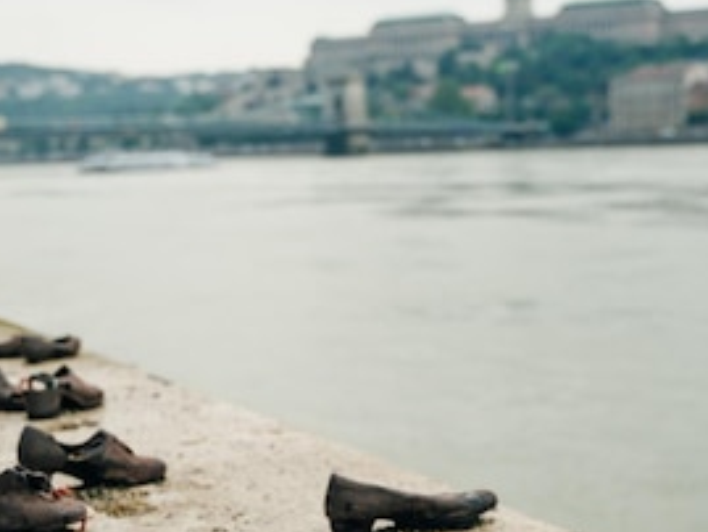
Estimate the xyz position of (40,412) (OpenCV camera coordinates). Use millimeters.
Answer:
(-1150, 536, 5111)

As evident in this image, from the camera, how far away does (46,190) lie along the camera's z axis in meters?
57.3

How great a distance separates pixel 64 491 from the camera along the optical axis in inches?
145

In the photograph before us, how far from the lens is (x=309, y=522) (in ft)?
11.7

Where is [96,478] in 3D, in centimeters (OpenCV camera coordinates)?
(-73, 60, 392)

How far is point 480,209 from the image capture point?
31.8m

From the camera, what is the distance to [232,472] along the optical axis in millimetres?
4211

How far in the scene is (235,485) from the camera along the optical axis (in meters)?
4.03

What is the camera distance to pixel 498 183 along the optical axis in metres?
47.9

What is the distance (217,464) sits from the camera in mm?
4321

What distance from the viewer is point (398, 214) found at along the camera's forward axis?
101 ft
